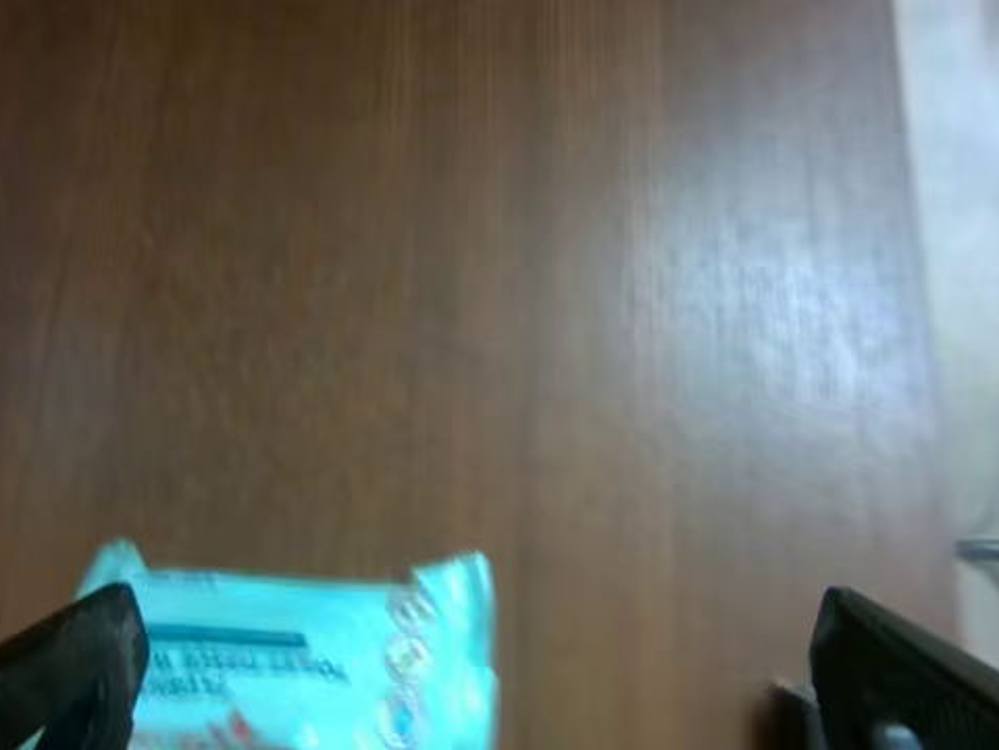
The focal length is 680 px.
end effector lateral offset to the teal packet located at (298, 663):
left by 4.5 centimeters
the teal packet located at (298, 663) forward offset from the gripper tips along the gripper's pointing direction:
5.1 centimeters
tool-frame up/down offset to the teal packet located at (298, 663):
down by 6.5 centimeters
